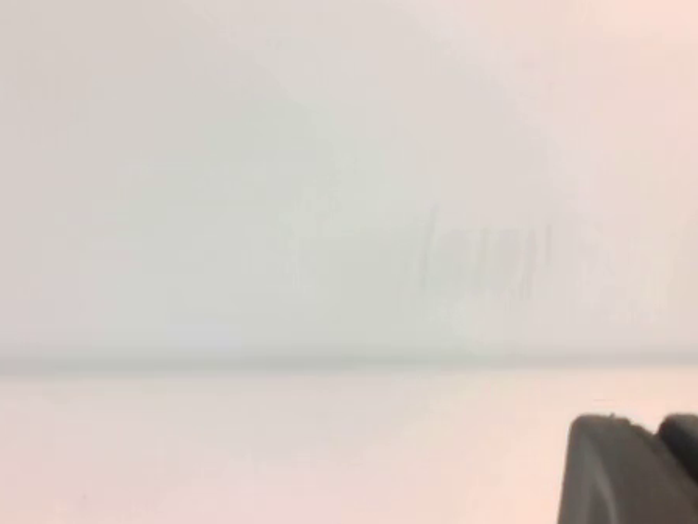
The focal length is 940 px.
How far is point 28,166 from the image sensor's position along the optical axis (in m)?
0.66

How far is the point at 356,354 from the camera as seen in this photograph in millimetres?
744

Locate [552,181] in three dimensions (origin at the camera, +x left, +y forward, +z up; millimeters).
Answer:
(-152, 722, 60)

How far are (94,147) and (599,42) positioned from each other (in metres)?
0.37

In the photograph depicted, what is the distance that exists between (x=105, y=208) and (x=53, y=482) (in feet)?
0.70

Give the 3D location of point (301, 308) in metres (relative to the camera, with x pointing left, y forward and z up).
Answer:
(0.037, 0.726, -0.036)

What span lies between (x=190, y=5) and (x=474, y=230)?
0.872ft

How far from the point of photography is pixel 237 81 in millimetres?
664

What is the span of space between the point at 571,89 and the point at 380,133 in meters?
0.14

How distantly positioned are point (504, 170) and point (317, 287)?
165mm

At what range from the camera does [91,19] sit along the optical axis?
637 mm

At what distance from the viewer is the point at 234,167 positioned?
0.68 meters

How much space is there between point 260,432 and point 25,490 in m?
0.16

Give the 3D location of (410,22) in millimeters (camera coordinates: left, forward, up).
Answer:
(-42, 668, 167)

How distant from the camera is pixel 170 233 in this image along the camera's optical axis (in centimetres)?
69.3

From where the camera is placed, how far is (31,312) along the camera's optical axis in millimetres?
698

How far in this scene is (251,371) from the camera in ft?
2.42

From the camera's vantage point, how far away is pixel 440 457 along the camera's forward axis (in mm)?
606
